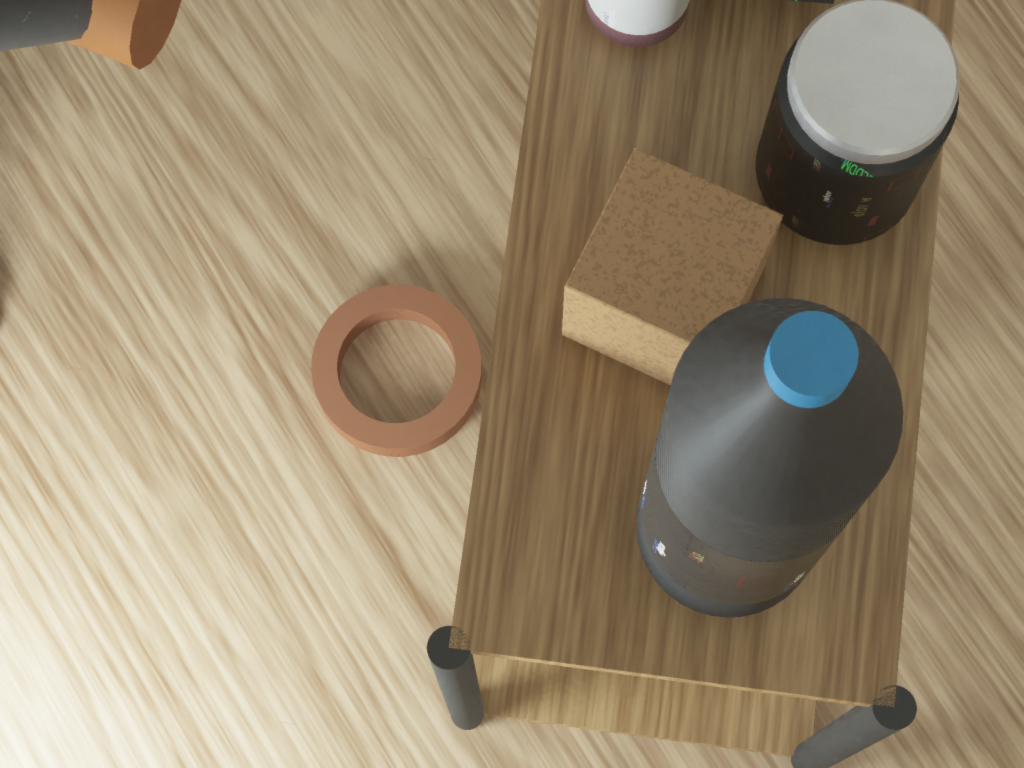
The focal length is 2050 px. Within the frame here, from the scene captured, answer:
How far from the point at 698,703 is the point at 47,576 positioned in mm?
419

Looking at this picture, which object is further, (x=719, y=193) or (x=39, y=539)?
(x=39, y=539)

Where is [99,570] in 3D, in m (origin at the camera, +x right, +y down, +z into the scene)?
(-0.262, 0.119, 1.301)

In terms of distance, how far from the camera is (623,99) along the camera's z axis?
1048 millimetres

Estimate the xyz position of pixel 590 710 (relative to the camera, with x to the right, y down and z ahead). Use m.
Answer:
(0.049, 0.202, 1.264)

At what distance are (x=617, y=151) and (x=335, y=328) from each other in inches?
13.10

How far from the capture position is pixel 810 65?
0.920m

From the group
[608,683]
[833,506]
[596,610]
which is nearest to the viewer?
[833,506]

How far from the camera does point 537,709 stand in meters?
1.265

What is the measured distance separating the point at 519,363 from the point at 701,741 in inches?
14.00

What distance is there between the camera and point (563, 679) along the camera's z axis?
1269mm

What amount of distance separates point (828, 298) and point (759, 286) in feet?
0.114

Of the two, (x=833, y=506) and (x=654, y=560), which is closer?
(x=833, y=506)

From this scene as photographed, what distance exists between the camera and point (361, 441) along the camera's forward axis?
1.297 m

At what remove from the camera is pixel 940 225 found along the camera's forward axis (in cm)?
135.6

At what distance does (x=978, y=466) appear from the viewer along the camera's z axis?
1314 millimetres

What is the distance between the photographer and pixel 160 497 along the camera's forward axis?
1313 mm
